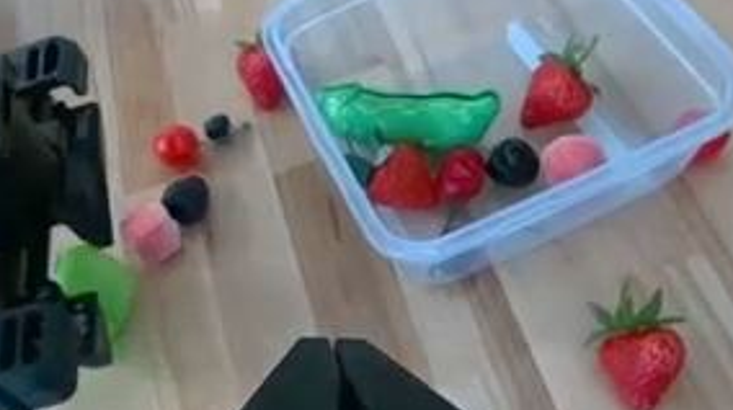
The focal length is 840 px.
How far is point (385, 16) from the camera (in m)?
0.443
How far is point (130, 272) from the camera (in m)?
0.428
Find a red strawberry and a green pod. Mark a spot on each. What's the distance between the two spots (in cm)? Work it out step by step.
Red strawberry: at (254, 65), depth ≈ 46.1 cm
Green pod: at (445, 122), depth ≈ 41.1 cm
Gap across the image ≈ 10.2 cm
Depth gap = 46.1 - 41.1 = 5.0 cm
Total distance = sqrt(gap across the image^2 + depth gap^2) = sqrt(10.2^2 + 5.0^2) = 11.4 cm
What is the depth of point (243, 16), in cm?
51.5
